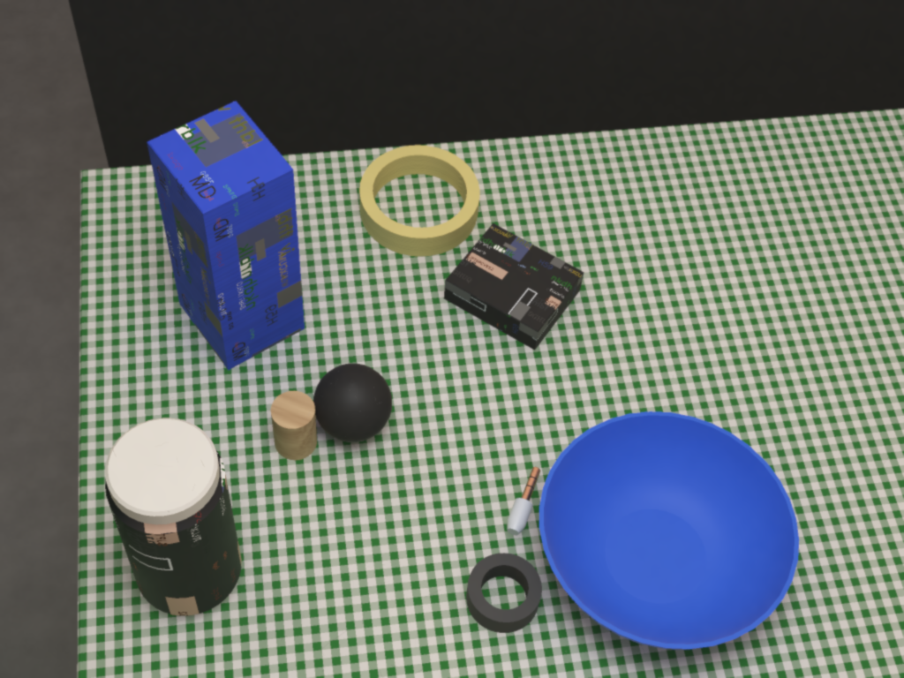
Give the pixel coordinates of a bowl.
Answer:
(668, 531)

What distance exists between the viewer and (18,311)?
2083 millimetres

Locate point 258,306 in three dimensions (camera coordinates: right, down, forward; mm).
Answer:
(-140, -23, 973)

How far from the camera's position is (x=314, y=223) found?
3.587ft

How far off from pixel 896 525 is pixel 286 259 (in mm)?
475

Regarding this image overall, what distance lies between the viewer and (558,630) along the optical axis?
2.987 ft

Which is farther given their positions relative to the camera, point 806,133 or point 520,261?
point 806,133

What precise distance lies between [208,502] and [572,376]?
13.04 inches

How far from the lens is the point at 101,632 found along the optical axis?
2.931ft

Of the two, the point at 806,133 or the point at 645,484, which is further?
the point at 806,133

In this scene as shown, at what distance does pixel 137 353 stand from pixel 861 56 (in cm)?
84.0

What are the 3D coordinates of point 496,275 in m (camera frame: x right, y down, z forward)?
(0.034, -0.049, 1.041)

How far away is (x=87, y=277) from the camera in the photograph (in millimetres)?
1052

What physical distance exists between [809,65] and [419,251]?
574 millimetres

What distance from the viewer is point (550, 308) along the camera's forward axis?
1026 mm

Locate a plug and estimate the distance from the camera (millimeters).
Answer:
(523,505), 947 millimeters

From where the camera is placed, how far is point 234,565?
89.0cm

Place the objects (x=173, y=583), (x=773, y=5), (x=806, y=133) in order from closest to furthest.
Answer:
(x=173, y=583), (x=806, y=133), (x=773, y=5)

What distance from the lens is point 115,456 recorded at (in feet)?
2.616
